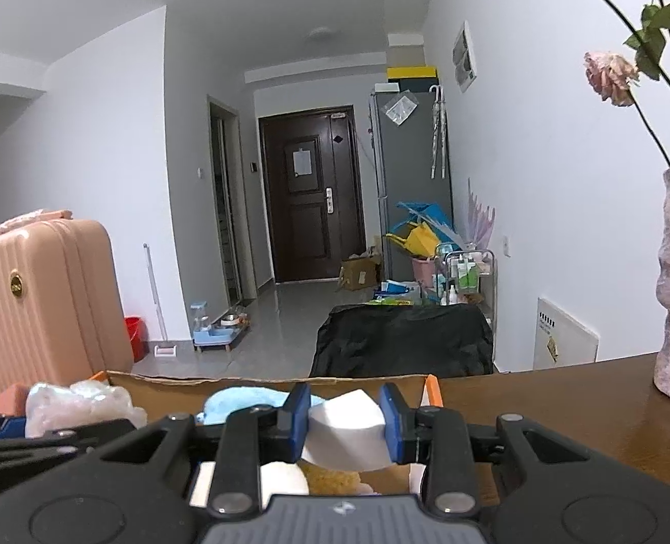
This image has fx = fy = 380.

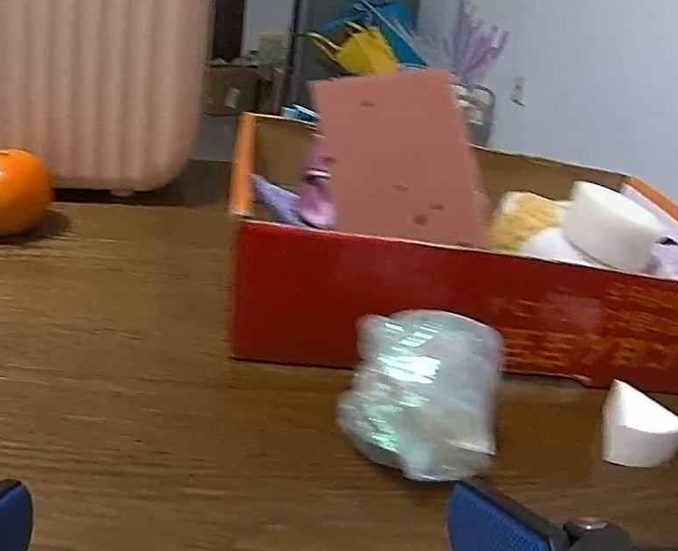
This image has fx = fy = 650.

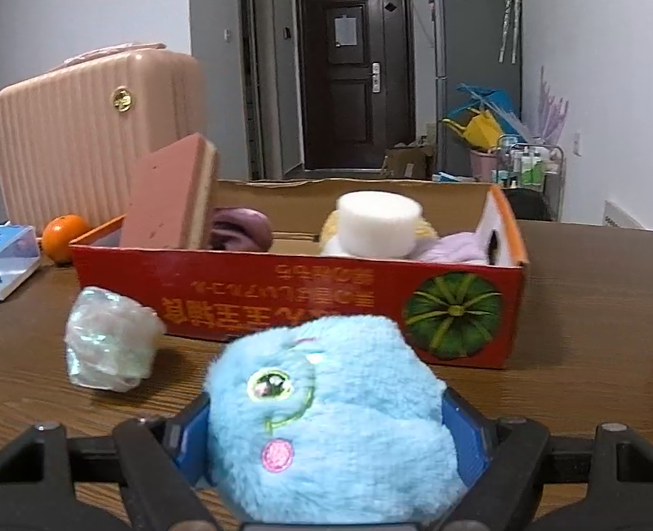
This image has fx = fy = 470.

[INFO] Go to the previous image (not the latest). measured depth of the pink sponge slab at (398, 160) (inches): 12
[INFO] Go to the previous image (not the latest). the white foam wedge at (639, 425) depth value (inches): 11
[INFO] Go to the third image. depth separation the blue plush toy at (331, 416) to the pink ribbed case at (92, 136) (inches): 16
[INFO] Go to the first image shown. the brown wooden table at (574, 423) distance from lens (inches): 11
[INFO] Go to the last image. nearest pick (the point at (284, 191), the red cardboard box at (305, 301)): red cardboard box at (305, 301)
